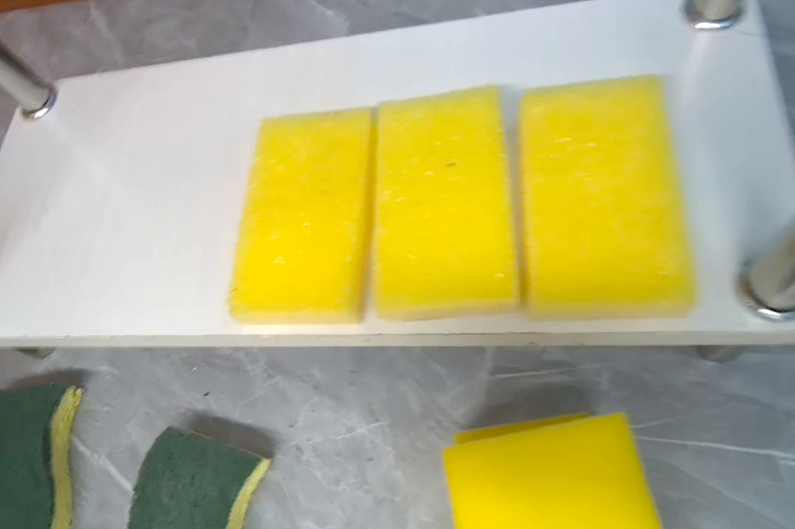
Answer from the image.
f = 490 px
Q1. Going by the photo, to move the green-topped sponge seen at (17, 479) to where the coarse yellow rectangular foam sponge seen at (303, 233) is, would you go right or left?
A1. Right.

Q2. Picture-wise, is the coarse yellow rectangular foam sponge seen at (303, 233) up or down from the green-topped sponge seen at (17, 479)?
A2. Up.

